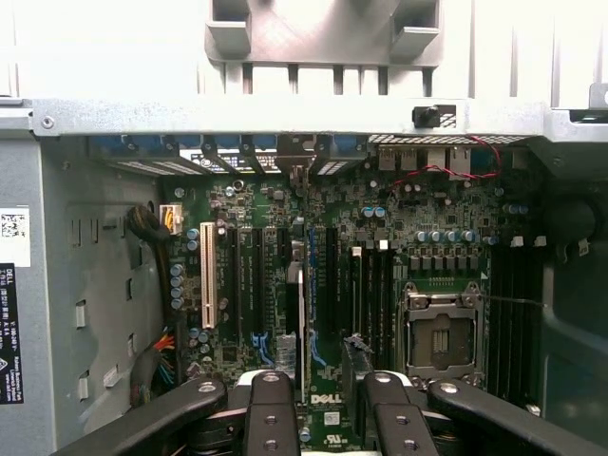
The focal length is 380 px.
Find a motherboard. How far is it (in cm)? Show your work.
Pixel: (370, 256)
Edge pixels: (187, 322), (490, 284)
Size in pixels = sqrt((490 - 187)^2 + (322 - 284)^2) = 305 px
Physical size: about 26.2 cm
Distance = focal length * physical size / size in pixels = 380 * 26.2 / 305 = 32.6 cm
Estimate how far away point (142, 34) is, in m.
0.317
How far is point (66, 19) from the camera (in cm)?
31.3
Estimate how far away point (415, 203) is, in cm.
31.0
